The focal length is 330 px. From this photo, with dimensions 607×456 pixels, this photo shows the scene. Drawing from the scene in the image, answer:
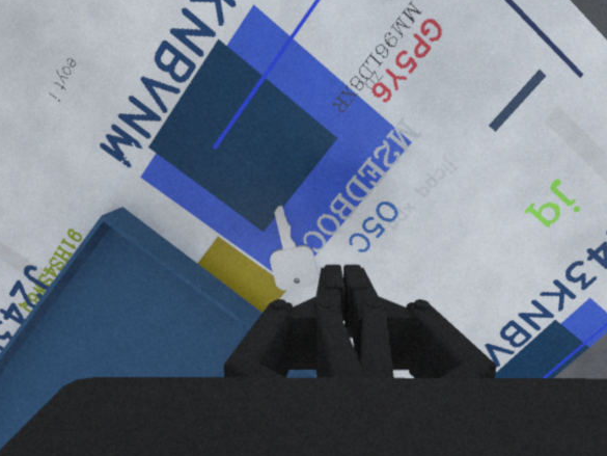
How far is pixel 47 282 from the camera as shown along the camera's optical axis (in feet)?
0.73

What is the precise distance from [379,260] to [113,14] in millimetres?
201

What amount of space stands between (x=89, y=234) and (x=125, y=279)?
40mm

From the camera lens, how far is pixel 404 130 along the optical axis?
184mm

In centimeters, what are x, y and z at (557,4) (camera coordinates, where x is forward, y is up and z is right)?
(16.2, 11.6, 13.2)

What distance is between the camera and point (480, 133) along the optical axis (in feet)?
0.60

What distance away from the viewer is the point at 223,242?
0.21 m

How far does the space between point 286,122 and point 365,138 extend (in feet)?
0.15

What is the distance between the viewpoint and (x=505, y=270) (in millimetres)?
206

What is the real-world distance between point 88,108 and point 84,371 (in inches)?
6.92

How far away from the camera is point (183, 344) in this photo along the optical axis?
228 mm

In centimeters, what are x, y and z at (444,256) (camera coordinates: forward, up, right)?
(20.5, -1.7, 9.0)

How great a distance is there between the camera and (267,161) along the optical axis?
193mm

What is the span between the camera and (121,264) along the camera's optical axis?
0.21 meters
